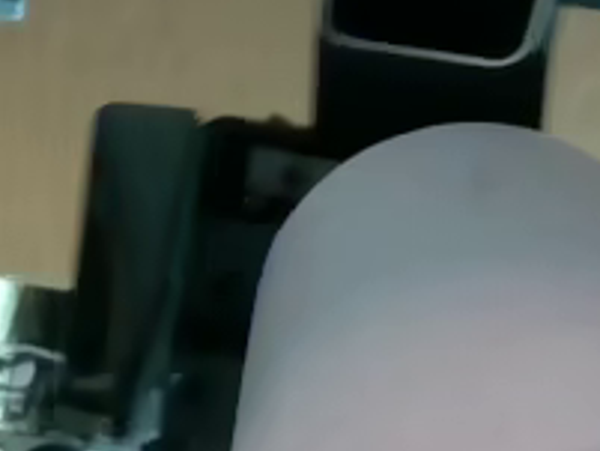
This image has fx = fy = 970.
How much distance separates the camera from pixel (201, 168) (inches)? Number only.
7.9
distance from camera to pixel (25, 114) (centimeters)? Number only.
88.3
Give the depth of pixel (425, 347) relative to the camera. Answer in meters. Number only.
0.083
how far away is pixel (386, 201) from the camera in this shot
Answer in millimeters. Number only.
119
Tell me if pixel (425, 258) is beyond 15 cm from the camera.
no
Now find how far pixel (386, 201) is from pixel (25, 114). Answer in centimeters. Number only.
81.4
